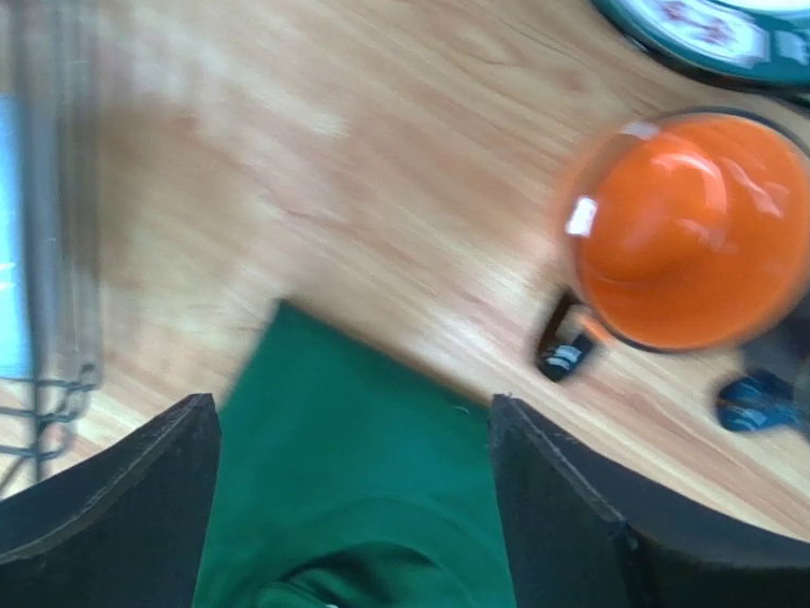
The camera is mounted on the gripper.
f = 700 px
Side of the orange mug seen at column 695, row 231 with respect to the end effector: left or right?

That's right.

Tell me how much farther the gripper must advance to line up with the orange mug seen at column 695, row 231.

Approx. 13.7 centimetres.

